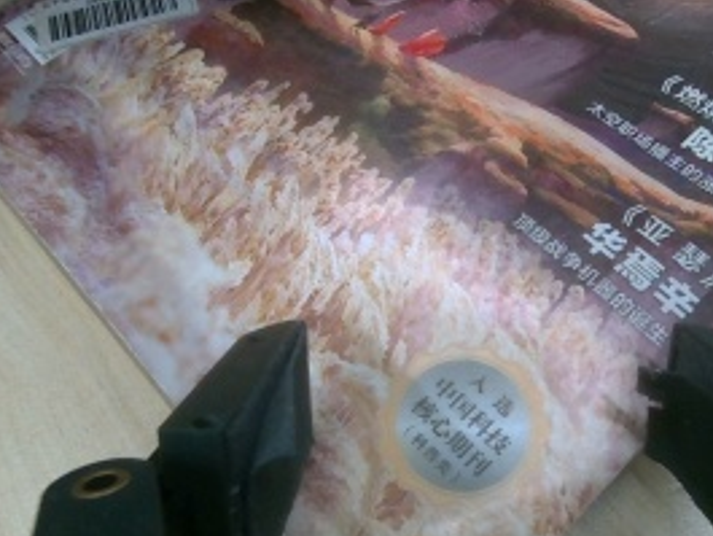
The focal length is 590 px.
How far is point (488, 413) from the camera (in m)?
0.105
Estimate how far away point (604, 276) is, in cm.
11.5
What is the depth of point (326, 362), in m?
0.110
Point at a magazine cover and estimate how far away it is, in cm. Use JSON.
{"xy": [499, 181], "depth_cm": 12.4}
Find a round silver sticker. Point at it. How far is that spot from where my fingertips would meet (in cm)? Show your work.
Where the fingertips would meet: at (478, 354), depth ≈ 11.2 cm
Round silver sticker: at (464, 413), depth ≈ 10.5 cm
Ahead = object depth - fingertip depth = 10.5 - 11.2 = -0.7 cm
Right of the fingertips ≈ -0.3 cm
Down from the fingertips ≈ 1.0 cm
Straight-line distance = √(ahead² + right² + down²) = √((-0.7)² + (-0.3)² + 1.0²) = 1.3 cm
